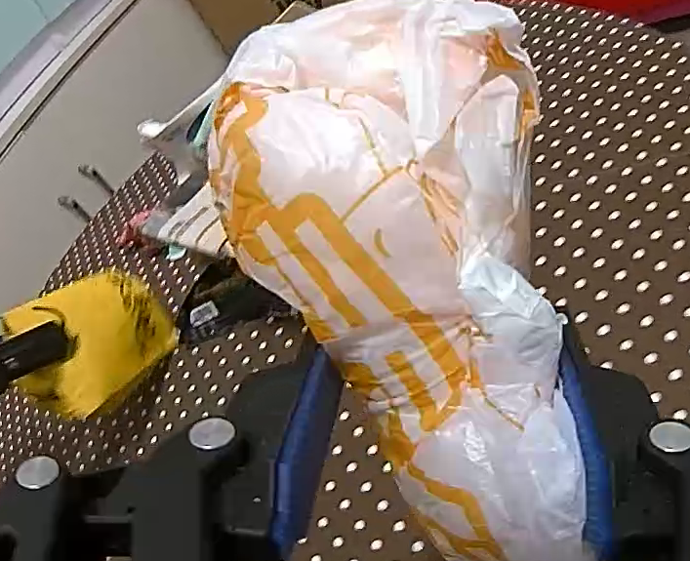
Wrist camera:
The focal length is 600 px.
Question: 0.1m — is point (636, 148) closer than that to the camera?
Answer: no

Question: What's the camera depth reading for point (422, 296)?
Answer: 0.096m

Question: Relative to point (449, 365), how far back does point (193, 84) sit?
Answer: 1.054m

Question: Are the camera and point (508, 384) separated by more than 0.22m?
Answer: no

